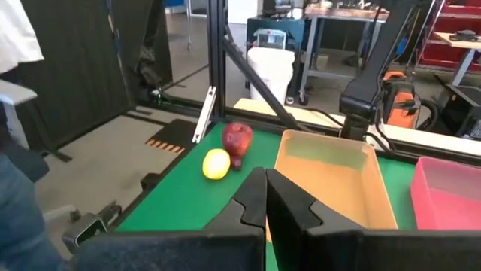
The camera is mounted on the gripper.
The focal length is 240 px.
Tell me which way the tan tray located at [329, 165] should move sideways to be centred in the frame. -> left
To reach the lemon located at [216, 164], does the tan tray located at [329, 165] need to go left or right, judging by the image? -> left
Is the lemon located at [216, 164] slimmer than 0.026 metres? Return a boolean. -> false
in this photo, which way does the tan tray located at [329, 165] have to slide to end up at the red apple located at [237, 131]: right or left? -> left
